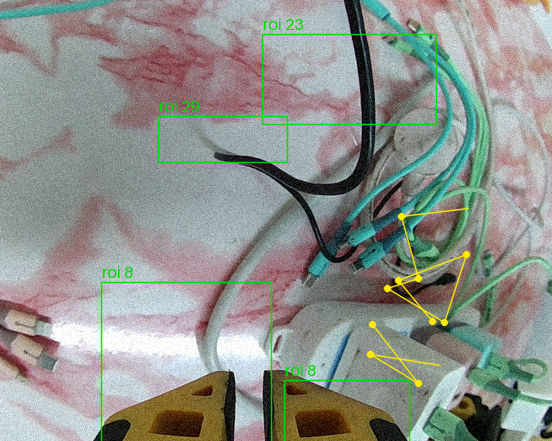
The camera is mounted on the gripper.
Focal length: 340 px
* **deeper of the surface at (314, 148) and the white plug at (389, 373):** The surface at (314, 148)
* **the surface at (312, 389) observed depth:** 3.0in
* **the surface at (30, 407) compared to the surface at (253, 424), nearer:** The surface at (30, 407)
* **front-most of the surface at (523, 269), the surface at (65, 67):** The surface at (65, 67)
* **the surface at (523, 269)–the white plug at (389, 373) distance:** 14.9in
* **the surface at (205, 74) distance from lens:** 5.3in
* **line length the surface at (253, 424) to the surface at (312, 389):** 5.4in
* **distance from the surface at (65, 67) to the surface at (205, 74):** 2.4in
